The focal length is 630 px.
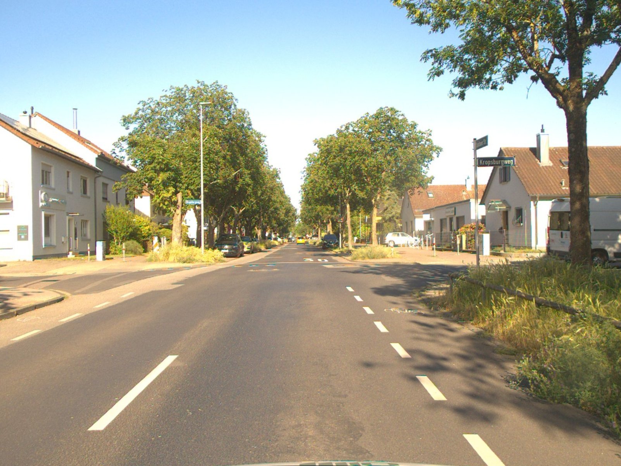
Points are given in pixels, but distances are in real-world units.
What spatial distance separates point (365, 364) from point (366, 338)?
1812mm

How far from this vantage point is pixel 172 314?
1163 cm

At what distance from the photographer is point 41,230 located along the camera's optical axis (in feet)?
117

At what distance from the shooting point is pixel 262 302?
42.6 feet

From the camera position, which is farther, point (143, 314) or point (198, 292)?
point (198, 292)

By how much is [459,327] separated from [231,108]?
38451mm

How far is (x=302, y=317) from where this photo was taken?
36.2ft

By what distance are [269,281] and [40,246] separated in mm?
22557

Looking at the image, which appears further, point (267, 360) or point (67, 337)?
point (67, 337)

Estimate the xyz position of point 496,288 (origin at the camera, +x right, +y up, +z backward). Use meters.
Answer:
(3.18, -0.90, -10.66)

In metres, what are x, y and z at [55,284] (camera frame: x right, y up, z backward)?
(-8.27, -1.58, -20.38)

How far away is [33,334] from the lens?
33.6ft

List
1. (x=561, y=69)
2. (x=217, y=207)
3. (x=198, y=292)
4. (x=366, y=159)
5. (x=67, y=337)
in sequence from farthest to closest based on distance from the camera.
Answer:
1. (x=217, y=207)
2. (x=366, y=159)
3. (x=198, y=292)
4. (x=561, y=69)
5. (x=67, y=337)

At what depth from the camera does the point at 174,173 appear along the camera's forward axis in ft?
122

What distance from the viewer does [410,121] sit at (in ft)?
114

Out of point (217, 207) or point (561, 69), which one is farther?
point (217, 207)

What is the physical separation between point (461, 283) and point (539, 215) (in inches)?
909

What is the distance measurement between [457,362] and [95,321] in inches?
269

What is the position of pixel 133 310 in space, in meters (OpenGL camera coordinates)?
(-3.54, -1.47, -12.57)

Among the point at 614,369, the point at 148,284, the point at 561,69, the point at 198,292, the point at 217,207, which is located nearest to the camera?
the point at 614,369

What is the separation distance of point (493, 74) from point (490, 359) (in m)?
7.12

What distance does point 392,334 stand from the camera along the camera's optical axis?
939 cm

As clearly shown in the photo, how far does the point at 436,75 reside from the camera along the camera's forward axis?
12.6m
